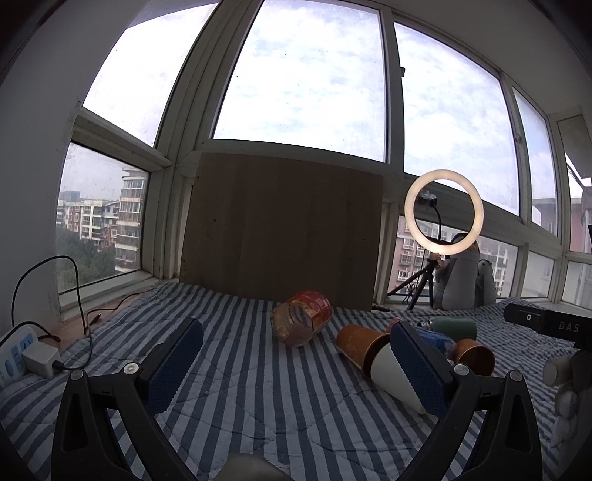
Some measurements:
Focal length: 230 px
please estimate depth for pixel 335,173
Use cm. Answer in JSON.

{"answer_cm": 62.4}

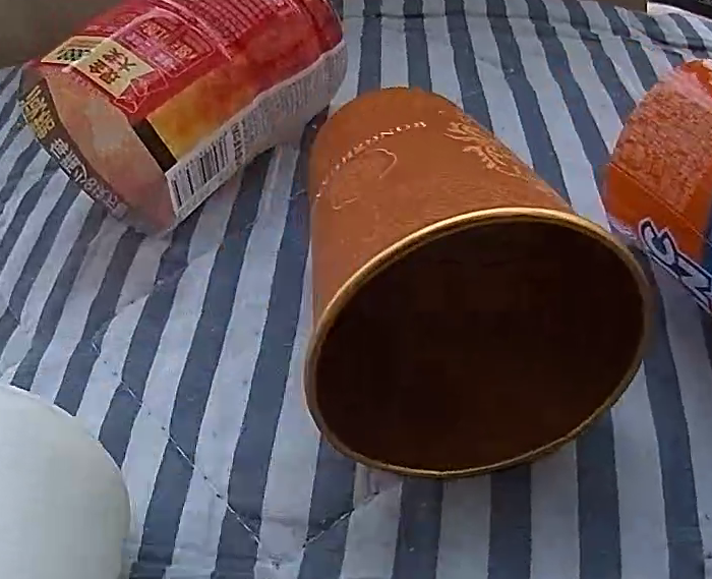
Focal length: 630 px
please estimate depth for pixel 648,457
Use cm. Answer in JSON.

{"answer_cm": 14.1}

